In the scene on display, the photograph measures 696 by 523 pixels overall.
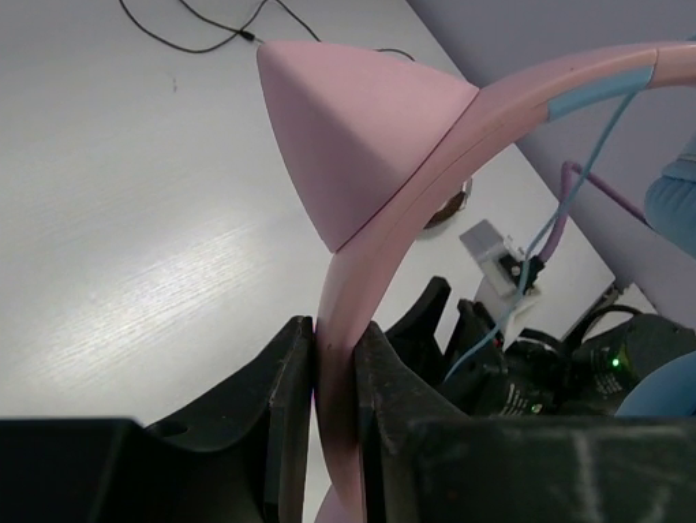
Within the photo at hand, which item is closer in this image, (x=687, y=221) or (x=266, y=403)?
(x=266, y=403)

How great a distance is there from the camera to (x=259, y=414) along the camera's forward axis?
81 mm

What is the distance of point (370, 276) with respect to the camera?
0.120 metres

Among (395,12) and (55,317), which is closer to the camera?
(55,317)

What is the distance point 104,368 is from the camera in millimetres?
451

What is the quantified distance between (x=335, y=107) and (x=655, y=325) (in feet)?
1.007

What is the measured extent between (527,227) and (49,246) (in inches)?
23.58

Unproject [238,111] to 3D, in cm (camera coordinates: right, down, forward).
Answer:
(-12.8, -17.4, 62.4)

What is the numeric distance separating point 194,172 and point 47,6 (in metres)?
0.238

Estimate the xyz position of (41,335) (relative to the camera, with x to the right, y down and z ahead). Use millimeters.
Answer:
(-254, 61, 441)

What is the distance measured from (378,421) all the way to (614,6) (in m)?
0.771

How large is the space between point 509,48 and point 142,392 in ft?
2.256

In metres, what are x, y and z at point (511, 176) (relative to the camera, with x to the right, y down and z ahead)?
(0.243, -0.126, 0.795)

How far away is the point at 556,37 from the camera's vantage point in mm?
743

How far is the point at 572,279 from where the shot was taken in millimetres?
766

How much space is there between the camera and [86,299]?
1.535 feet

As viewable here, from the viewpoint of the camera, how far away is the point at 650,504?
1.18 inches

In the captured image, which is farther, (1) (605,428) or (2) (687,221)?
(2) (687,221)

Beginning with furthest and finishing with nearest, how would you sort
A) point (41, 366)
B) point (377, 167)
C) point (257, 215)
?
point (257, 215)
point (41, 366)
point (377, 167)

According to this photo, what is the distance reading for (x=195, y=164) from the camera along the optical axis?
0.571 meters

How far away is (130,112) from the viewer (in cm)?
56.1

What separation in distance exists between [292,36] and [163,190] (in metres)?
0.306

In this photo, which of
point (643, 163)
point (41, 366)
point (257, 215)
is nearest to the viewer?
point (41, 366)
